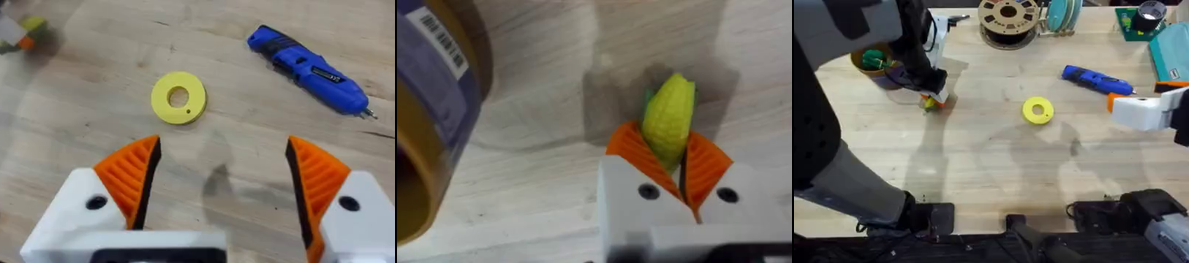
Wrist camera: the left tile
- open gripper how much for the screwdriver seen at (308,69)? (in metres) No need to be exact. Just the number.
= 0.05
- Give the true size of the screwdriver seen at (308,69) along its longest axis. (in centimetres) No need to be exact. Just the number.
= 23
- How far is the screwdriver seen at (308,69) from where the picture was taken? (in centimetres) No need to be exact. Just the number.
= 40
